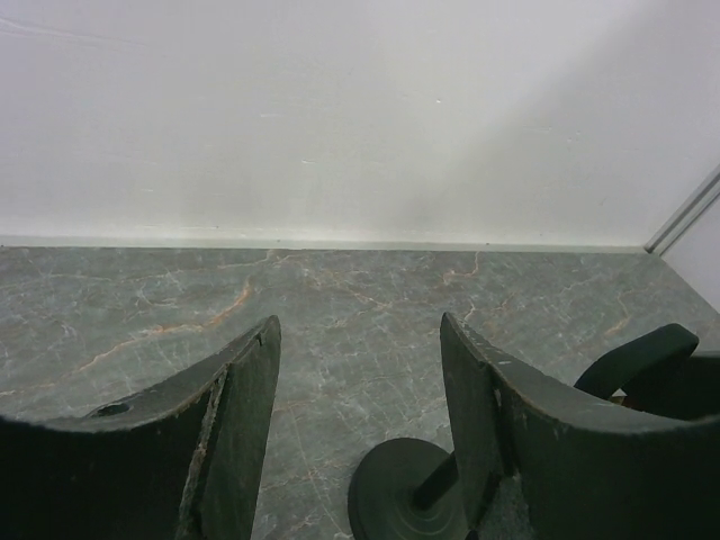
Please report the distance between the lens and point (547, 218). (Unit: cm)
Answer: Around 71.3 cm
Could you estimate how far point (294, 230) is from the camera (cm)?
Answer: Around 57.1 cm
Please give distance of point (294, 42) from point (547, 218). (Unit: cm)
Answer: Around 48.7 cm
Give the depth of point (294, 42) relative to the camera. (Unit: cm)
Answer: Around 41.6 cm
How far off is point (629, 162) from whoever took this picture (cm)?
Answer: Around 67.5 cm
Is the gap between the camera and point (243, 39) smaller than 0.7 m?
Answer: Yes
